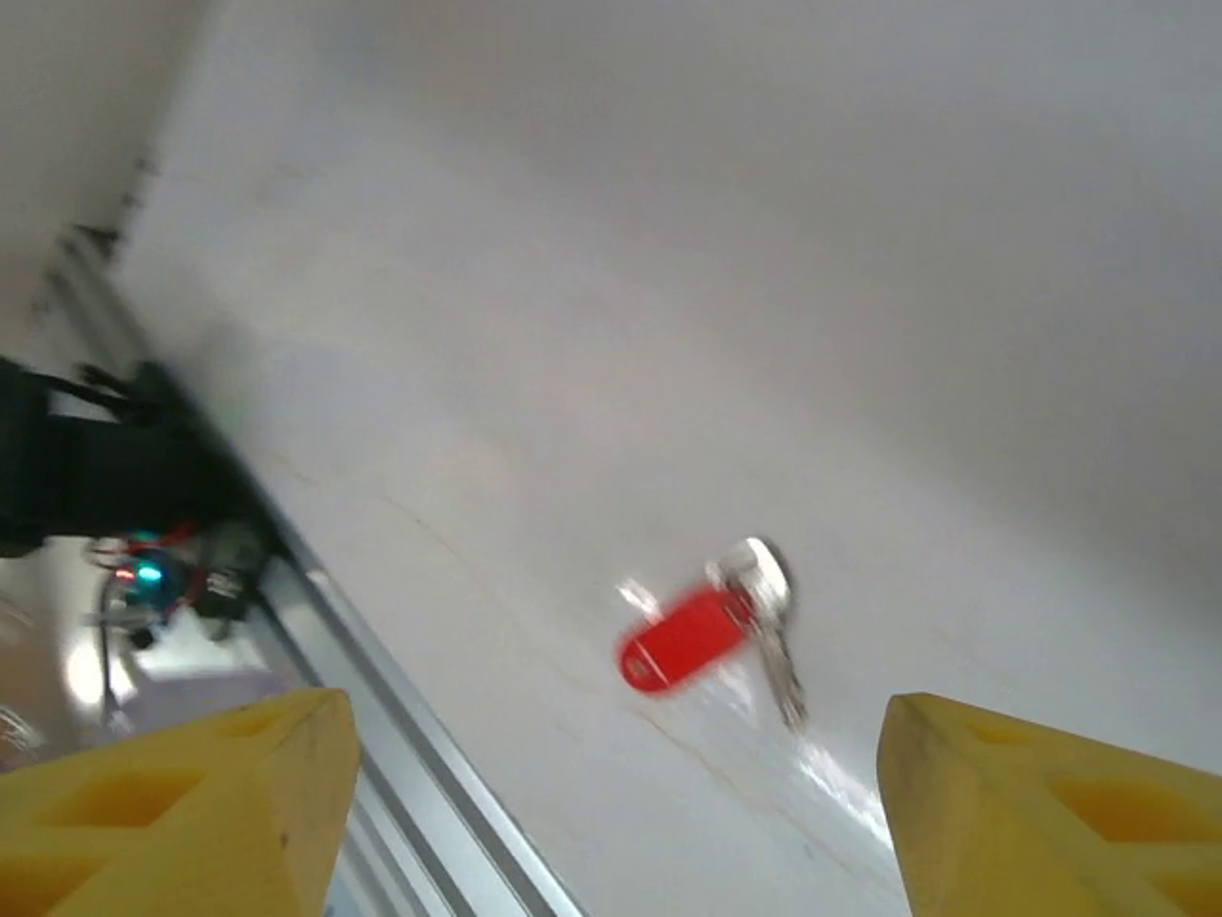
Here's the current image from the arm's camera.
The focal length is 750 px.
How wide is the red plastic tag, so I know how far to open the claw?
Close to 2.0 centimetres.
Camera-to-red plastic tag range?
I'd say 22.9 centimetres.
